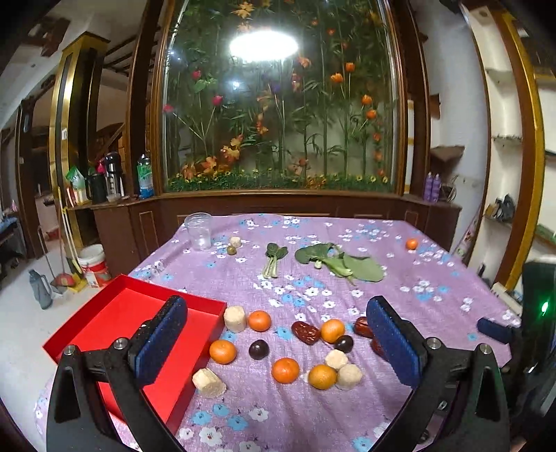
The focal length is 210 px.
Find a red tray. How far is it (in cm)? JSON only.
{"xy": [128, 301], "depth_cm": 31.3}
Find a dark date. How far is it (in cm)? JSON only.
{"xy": [308, 333], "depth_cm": 27.1}
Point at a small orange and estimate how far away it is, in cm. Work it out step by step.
Pixel: (259, 321)
Edges: (247, 321), (271, 321)
Size in the image = 271 - 247 = 24 px
Actual size: about 3.5 cm
Distance from the camera = focal length * actual size / size in the image = 210 * 3.5 / 24 = 30.6 cm
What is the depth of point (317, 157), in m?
1.423
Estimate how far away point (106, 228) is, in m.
1.280
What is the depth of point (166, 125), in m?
1.271
